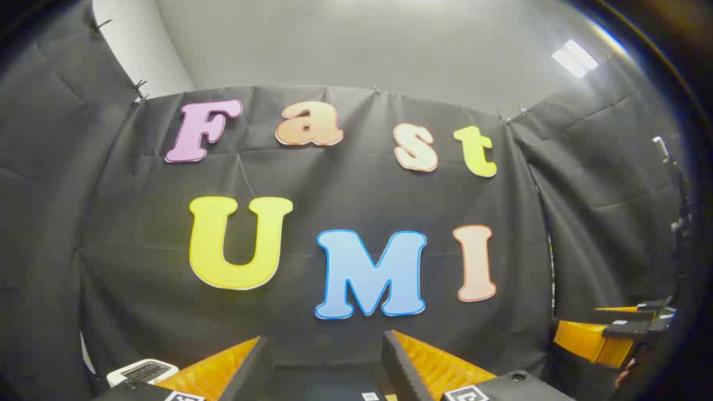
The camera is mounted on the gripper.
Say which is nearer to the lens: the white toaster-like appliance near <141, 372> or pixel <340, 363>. The white toaster-like appliance near <141, 372>.
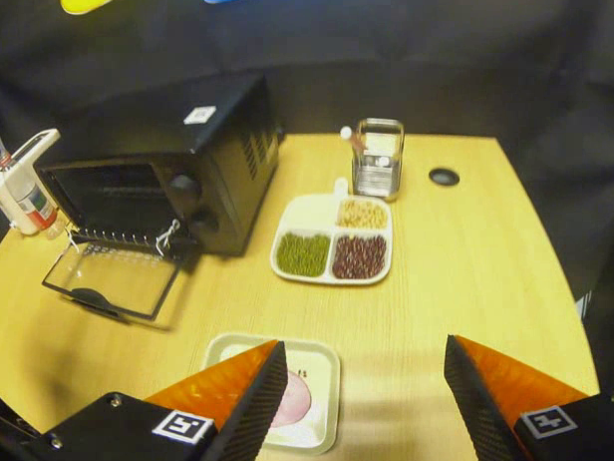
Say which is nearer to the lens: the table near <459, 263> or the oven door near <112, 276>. The table.
